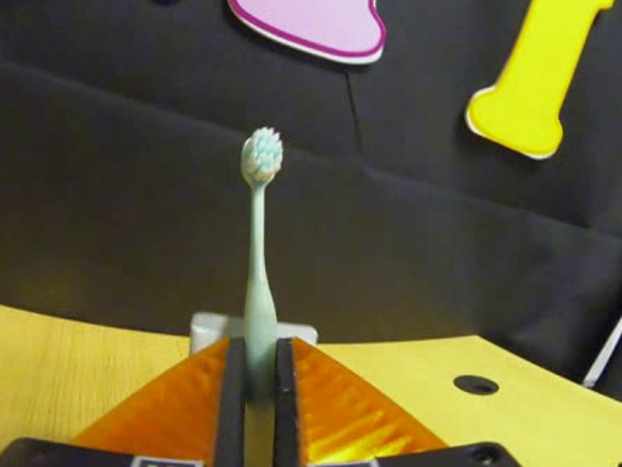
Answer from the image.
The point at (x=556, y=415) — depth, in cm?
Around 37.6cm.
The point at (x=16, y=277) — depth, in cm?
Around 33.5cm.
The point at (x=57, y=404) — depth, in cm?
Around 26.7cm.
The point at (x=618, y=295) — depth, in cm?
Around 67.4cm.
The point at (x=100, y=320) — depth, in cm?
Around 38.8cm.
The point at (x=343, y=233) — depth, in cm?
Around 43.0cm.
